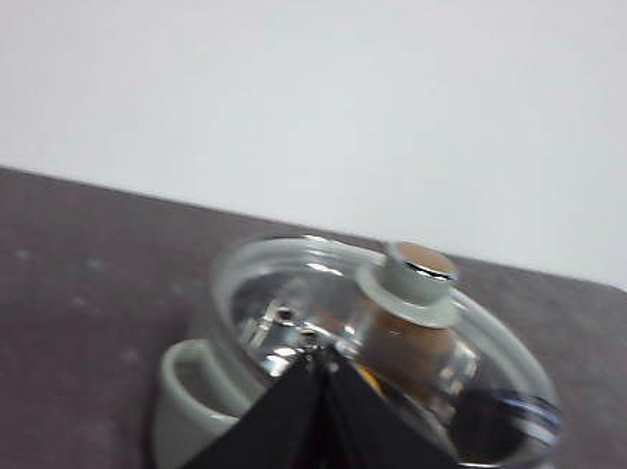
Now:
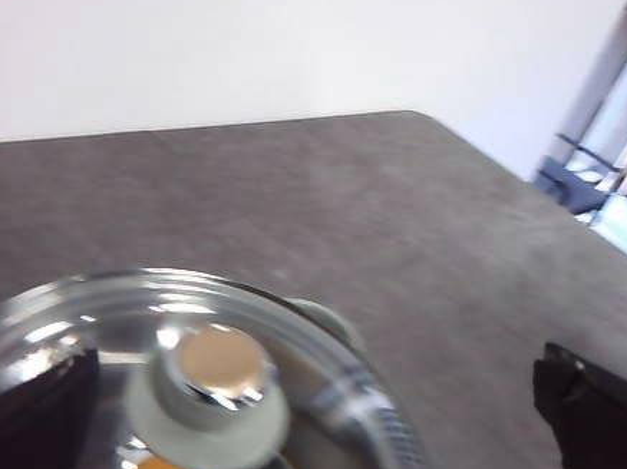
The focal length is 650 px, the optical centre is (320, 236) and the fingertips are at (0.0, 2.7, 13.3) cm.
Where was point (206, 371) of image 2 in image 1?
[418, 259]
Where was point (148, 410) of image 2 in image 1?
[372, 283]
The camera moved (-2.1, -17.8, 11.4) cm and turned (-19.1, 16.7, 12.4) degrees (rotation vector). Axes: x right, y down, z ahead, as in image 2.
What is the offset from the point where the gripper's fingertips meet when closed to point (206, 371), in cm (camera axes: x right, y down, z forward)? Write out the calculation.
Same point in image 1: (418, 259)
Lens distortion: small
With the camera's turn undone = (418, 259) rotated by (19.1, -16.7, -12.4) degrees = (205, 35)
Disparity in y = 35 - 371 = -336 px
Pixels from centre = 35 - 236 = -201 px
Depth = (focal length · move down - pixels from centre · move ahead) / disparity = (650 · (-17.8) - (-201) · 11.4) / (-336) = (-11570 - (-2291.4)) / (-336) = -9278.6 / (-336) = 27.6 cm
Right of the camera = (x - centre x) · depth / focal length = (206 - 320) · 27.6 / 650 = -4.8 cm
Down from the camera = (y - centre y) · depth / focal length = (371 - 236) · 27.6 / 650 = 5.7 cm
From the fingertips = (right, down, depth) - fingertips = (-4.8, 5.7, 27.6) - (0.0, 2.7, 13.3) = (-4.8, 3.0, 14.3) cm
Between the fingers? no
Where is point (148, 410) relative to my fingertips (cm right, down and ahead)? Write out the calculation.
Same point in image 1: (372, 283)
Lens distortion: small
With the camera's turn undone = (372, 283) rotated by (19.1, -16.7, -12.4) degrees = (163, 70)
Disparity in y = 70 - 410 = -340 px
Pixels from centre = 70 - 236 = -166 px
Depth = (focal length · move down - pixels from centre · move ahead) / disparity = (650 · (-17.8) - (-166) · 11.4) / (-340) = (-11570 - (-1892.4)) / (-340) = -9677.6 / (-340) = 28.5 cm
Right of the camera = (x - centre x) · depth / focal length = (148 - 320) · 28.5 / 650 = -7.5 cm
Down from the camera = (y - centre y) · depth / focal length = (410 - 236) · 28.5 / 650 = 7.6 cm
From the fingertips = (right, down, depth) - fingertips = (-7.5, 7.6, 28.5) - (0.0, 2.7, 13.3) = (-7.5, 4.9, 15.2) cm
Between the fingers? no
